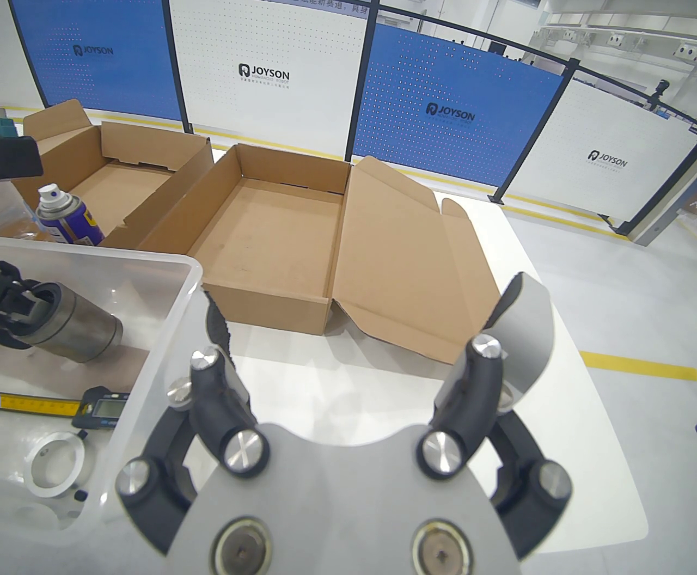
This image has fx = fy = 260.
What's the range from the camera to point (629, 172) in inches?
81.8
what is distance of point (170, 296) to the camera
Measure in inches.
10.1
Say the depth of point (261, 375). Measure in inches.
10.6
which one closer to camera, point (299, 270) or point (489, 97)?
point (299, 270)
nearer the camera? point (541, 181) or point (218, 328)
point (218, 328)
What's the length of the vector from point (218, 328) to point (299, 270) in inches?
10.8
